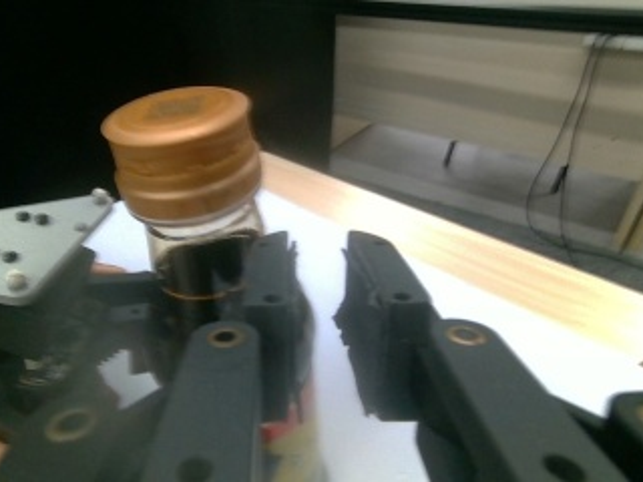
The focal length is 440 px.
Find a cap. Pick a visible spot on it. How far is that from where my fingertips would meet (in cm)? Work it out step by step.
Where the fingertips would meet: at (313, 266), depth ≈ 11.2 cm
Cap: at (177, 133), depth ≈ 10.5 cm
Ahead = object depth − fingertip depth = 10.5 − 11.2 = -0.7 cm
Right of the fingertips ≈ -3.3 cm
Down from the fingertips ≈ -3.2 cm
Total distance = √(ahead² + right² + down²) = √((-0.7)² + (-3.3)² + (-3.2)²) = 4.6 cm
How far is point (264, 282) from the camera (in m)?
0.083
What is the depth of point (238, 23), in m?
1.093
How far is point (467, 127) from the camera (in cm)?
141.8
